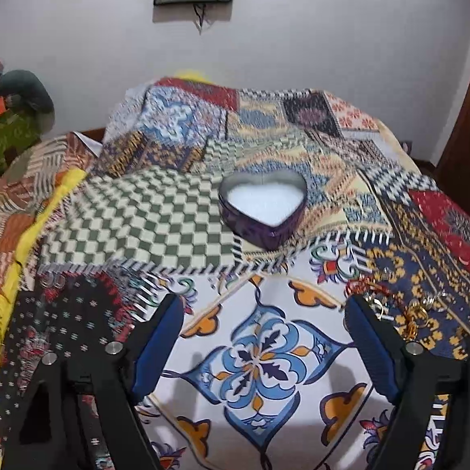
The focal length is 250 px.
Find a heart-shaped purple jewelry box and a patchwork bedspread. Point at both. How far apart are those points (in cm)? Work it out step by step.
Heart-shaped purple jewelry box: at (267, 237), depth ~ 24.2 cm
Patchwork bedspread: at (264, 402), depth ~ 11.5 cm
Gap across the image ~ 8.9 cm
Depth gap = 24.2 - 11.5 = 12.7 cm
Total distance = sqrt(gap across the image**2 + depth gap**2) = sqrt(8.9**2 + 12.7**2) = 15.5 cm
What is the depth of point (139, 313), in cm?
17.6
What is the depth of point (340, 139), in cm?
60.3
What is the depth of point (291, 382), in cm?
12.4
